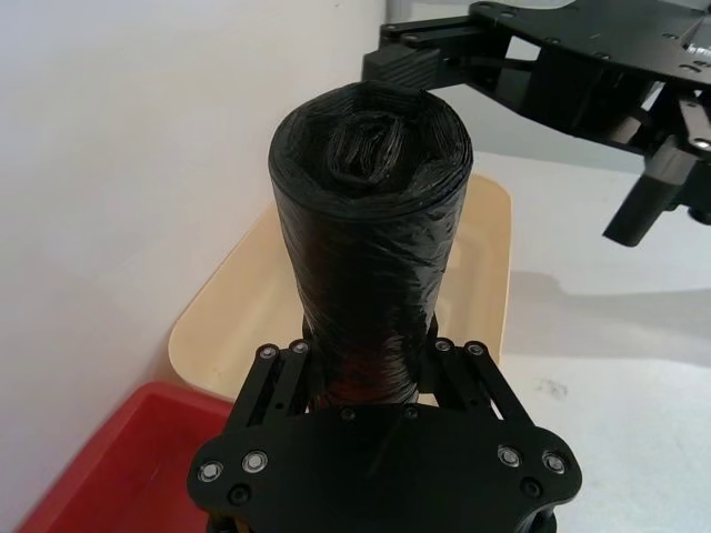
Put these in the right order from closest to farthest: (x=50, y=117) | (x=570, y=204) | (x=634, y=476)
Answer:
1. (x=50, y=117)
2. (x=634, y=476)
3. (x=570, y=204)

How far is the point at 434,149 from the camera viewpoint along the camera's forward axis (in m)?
0.10

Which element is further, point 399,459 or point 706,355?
point 706,355

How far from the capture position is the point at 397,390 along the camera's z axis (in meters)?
0.15

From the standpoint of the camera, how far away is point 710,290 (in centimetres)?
48.4

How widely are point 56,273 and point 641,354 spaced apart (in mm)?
478

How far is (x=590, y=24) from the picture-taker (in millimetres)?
150

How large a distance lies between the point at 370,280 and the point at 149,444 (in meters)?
0.27

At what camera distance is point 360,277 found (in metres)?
0.10

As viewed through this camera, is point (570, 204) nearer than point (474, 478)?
No

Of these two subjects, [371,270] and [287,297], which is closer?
[371,270]

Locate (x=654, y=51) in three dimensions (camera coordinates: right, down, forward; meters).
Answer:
(0.096, -0.069, 0.138)

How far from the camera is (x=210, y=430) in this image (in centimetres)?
29.8

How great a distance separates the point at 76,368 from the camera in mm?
250

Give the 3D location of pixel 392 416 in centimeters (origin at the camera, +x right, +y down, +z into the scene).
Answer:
(1.0, 3.8, 11.2)

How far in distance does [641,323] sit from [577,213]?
0.20 metres

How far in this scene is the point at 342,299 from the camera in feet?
0.35

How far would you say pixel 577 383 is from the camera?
0.39 meters

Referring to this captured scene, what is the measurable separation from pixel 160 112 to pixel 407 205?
9.36 inches

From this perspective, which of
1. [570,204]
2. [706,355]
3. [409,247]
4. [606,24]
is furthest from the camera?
[570,204]

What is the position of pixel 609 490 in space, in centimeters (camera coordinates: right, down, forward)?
(19.0, 16.6, 32.2)

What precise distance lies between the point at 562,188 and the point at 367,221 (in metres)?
0.66

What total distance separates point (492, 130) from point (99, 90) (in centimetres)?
63.6
